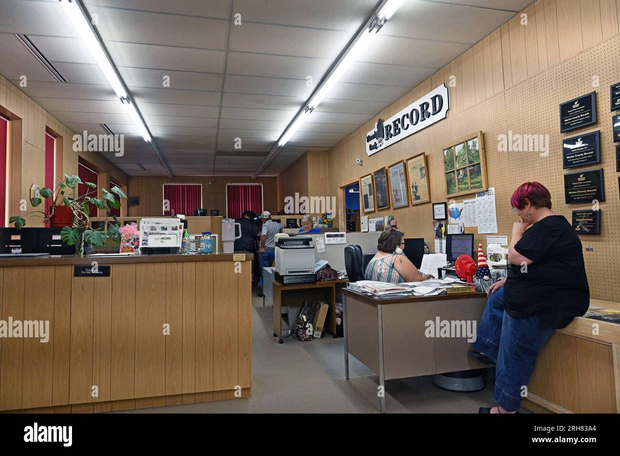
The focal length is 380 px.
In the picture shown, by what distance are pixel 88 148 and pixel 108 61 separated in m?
4.30

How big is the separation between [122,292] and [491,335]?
262cm

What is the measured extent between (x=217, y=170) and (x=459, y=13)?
9037 mm

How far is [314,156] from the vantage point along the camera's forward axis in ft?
29.7

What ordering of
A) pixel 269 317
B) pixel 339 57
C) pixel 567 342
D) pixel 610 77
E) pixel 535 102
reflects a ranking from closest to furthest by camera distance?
pixel 567 342 → pixel 610 77 → pixel 535 102 → pixel 339 57 → pixel 269 317

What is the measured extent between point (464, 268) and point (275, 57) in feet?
10.1

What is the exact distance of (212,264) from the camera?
9.55 feet

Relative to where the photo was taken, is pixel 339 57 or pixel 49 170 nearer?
pixel 339 57

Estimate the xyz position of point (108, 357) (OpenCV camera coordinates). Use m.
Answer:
(-1.42, 0.91, 2.71)

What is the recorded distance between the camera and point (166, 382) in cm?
278

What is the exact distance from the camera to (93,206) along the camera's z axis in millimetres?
8945

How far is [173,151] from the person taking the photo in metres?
8.97

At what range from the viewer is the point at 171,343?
280cm

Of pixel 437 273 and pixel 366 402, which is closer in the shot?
pixel 366 402

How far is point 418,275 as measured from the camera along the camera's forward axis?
3.46 metres

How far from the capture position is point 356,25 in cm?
384

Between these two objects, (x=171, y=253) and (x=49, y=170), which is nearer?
(x=171, y=253)

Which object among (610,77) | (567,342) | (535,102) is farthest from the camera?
(535,102)

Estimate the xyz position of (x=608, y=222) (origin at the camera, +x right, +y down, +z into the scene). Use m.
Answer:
(2.17, -0.04, 2.79)

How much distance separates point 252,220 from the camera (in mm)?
8250

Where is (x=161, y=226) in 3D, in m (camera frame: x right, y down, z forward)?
(-1.20, -0.01, 3.11)

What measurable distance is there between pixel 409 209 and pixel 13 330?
4.65 meters

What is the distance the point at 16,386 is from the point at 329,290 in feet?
10.4
